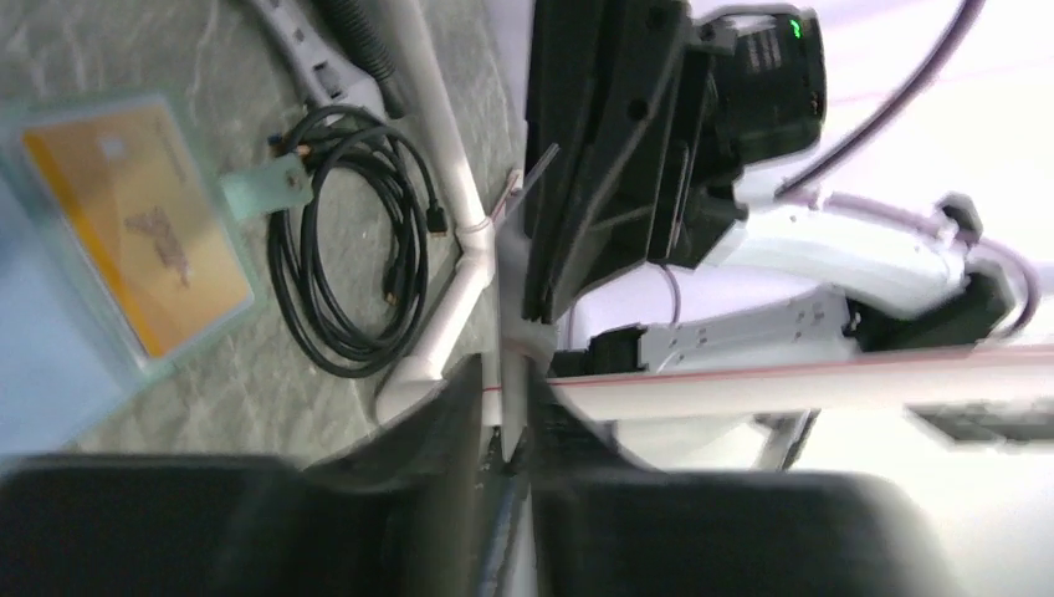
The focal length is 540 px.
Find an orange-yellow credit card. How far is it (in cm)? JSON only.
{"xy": [111, 161], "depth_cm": 18.9}
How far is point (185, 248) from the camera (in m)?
0.216
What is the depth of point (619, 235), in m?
0.225
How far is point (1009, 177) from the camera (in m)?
0.607
